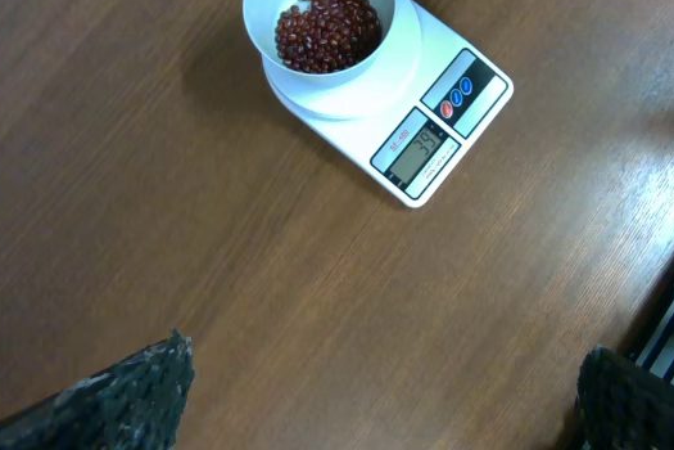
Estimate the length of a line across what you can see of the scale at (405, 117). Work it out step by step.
Real span ≈ 15.3 cm
Edges: (332, 145), (435, 18)
Apparent span = sqrt((435 - 332)^2 + (145 - 18)^2) = 164 px
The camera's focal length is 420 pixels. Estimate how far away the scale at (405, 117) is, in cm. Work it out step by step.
Depth = focal length * real span / apparent span = 420 * 15.3 / 164 = 39.2 cm
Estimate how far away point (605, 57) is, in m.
0.408
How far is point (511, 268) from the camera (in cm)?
38.3
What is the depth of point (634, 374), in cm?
8.0
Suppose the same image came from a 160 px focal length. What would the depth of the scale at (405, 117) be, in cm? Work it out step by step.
Depth = focal length * real span / apparent span = 160 * 15.3 / 164 = 14.9 cm
